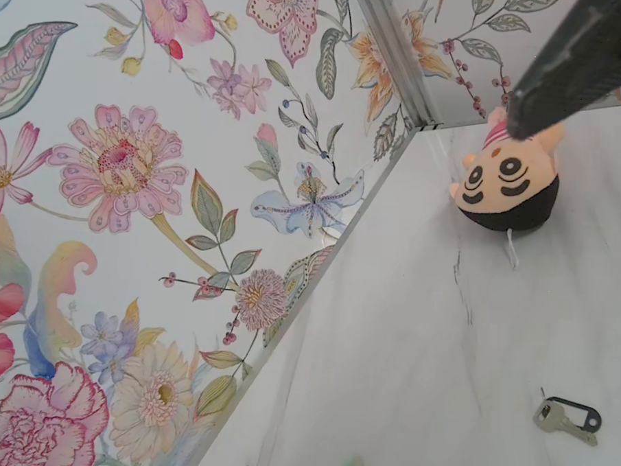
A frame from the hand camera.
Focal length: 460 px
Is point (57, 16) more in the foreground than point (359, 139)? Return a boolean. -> True
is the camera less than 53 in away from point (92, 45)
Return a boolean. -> True
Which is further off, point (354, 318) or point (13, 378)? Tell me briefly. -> I'd go with point (354, 318).
